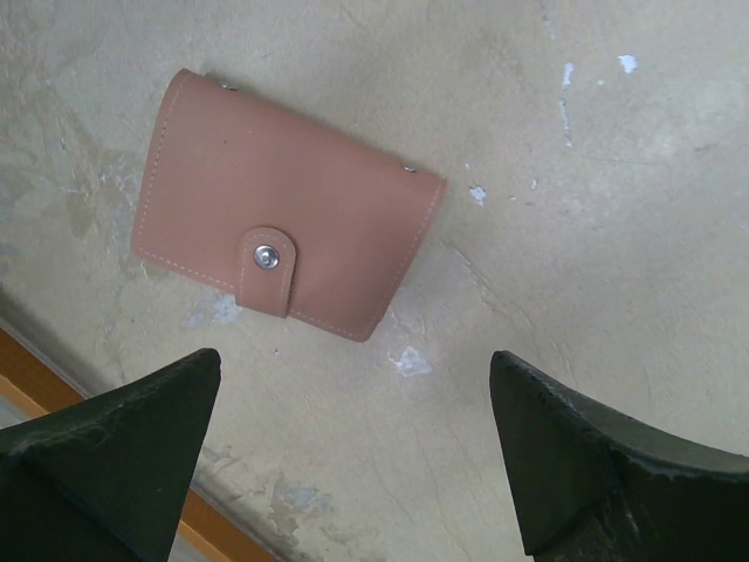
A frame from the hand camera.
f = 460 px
Input: The gripper needs to line up with the wallet; what side-to-side move does that take?
a) 1.4 in right
b) 1.4 in left
Output: b) 1.4 in left
Input: By how much should the gripper move forward to bring its tips level with the wallet?
a) 2.2 in
b) 6.3 in
c) 3.7 in
Output: a) 2.2 in
